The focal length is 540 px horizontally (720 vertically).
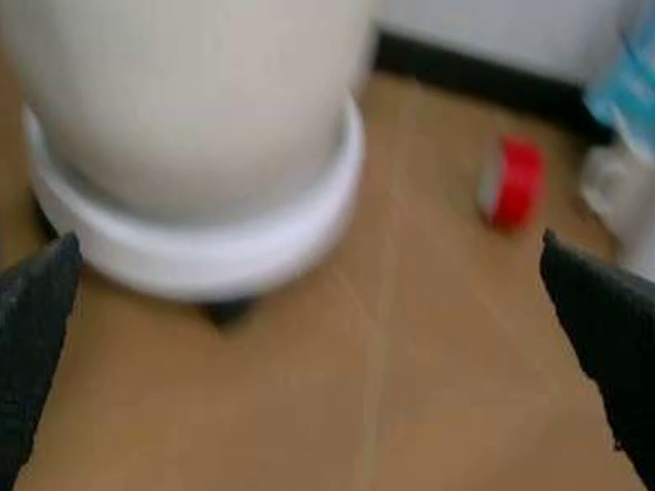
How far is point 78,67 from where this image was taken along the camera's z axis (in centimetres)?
42.0

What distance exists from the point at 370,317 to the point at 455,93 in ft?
1.460

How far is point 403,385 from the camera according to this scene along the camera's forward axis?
59.4 cm

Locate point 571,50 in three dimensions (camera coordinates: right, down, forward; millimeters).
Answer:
(380, -231, 907)

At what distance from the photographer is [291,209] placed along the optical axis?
557 millimetres

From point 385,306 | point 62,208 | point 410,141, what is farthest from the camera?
point 410,141

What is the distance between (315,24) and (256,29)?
0.056 m

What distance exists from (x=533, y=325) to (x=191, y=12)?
1.613 feet

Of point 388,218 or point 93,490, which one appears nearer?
point 93,490

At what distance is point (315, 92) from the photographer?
19.37 inches

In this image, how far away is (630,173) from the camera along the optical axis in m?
0.749

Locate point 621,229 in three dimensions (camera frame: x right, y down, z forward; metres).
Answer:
(0.387, -0.016, 0.775)

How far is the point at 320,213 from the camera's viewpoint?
58.5 cm

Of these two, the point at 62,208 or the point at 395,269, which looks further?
the point at 395,269

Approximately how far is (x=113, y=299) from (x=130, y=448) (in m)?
0.147

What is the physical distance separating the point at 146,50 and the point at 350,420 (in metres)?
0.334

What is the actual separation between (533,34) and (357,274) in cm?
46.2

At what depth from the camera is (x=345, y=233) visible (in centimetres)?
71.1

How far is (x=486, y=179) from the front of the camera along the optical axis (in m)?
0.762

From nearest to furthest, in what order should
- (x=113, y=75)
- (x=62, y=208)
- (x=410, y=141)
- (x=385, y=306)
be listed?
1. (x=113, y=75)
2. (x=62, y=208)
3. (x=385, y=306)
4. (x=410, y=141)

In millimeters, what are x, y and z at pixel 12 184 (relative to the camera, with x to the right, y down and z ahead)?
(-412, -59, 650)

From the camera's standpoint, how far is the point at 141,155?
18.12 inches

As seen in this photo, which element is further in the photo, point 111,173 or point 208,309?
point 208,309
